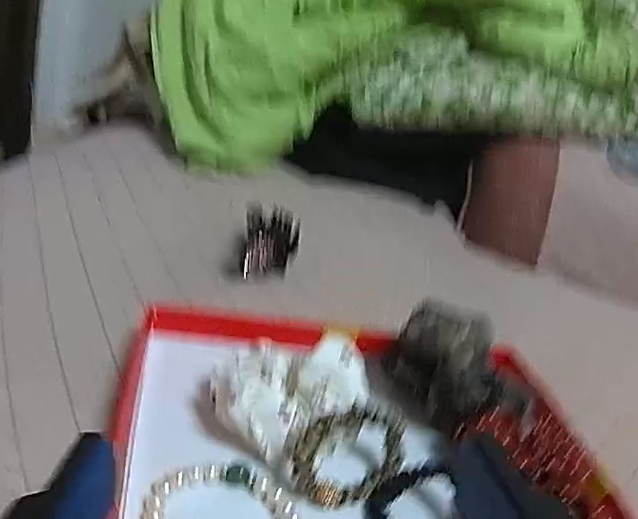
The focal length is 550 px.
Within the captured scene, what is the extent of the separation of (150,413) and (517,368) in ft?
0.846

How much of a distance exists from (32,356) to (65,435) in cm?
7.2

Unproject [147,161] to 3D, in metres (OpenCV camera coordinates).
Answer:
(-0.208, -0.122, 0.648)

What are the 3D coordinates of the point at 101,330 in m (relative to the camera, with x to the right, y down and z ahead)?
(-0.144, 0.046, 0.345)

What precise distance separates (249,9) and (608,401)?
0.616m

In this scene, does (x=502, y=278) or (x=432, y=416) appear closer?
(x=432, y=416)

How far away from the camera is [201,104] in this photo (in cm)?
64.9

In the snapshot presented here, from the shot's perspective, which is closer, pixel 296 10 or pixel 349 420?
pixel 349 420

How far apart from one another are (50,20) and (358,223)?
2.620 ft

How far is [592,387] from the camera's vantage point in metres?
0.432

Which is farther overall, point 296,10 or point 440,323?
point 296,10

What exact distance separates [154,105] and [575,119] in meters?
0.574

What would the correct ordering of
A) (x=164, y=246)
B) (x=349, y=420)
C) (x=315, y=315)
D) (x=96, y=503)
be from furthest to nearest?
(x=164, y=246) → (x=315, y=315) → (x=349, y=420) → (x=96, y=503)

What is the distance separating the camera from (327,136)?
73.2 centimetres

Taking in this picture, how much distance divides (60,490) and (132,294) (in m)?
0.322

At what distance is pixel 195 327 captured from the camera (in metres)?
0.343

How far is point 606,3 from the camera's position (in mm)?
674

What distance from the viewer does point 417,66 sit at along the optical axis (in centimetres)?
71.3

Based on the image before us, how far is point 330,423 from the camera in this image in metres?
0.248

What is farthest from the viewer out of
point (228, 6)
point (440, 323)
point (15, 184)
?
point (228, 6)

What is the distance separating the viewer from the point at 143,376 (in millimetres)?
302

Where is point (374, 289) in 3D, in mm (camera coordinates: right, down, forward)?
(50, 27, 499)

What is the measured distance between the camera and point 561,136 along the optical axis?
687 mm
